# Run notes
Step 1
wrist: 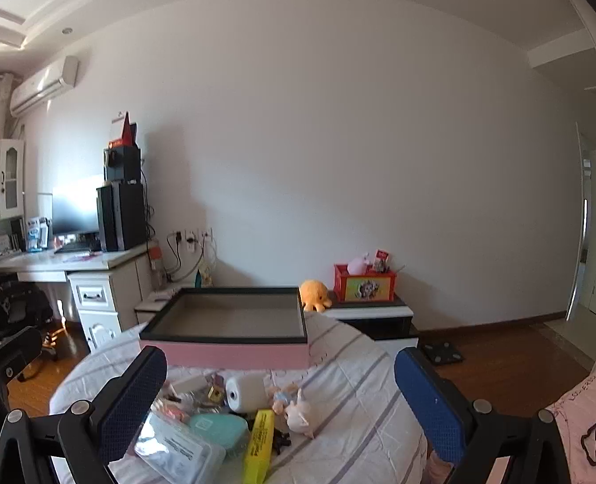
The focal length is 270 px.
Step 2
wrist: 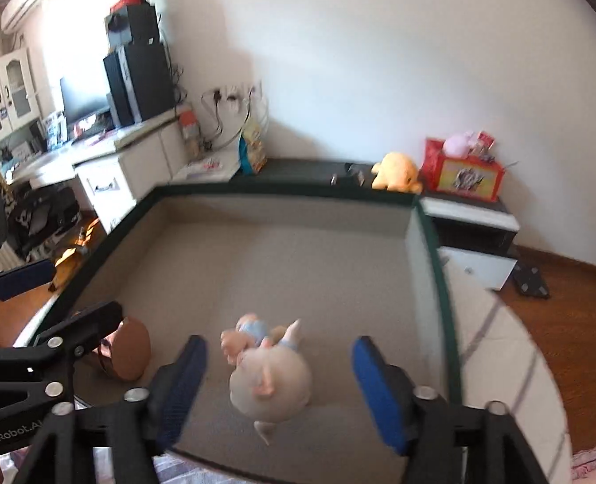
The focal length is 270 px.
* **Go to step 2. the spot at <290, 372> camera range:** 0.1m.
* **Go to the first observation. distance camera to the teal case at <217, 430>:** 0.2m.
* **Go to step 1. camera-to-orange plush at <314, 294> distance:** 1.3m.
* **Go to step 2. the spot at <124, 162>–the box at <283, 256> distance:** 0.9m.
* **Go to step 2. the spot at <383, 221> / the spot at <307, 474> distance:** 0.2m.
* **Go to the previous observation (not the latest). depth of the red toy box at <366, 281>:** 1.4m.
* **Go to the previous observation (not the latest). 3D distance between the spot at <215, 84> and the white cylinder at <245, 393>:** 1.7m.
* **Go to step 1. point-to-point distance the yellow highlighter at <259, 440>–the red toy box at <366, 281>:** 1.3m.
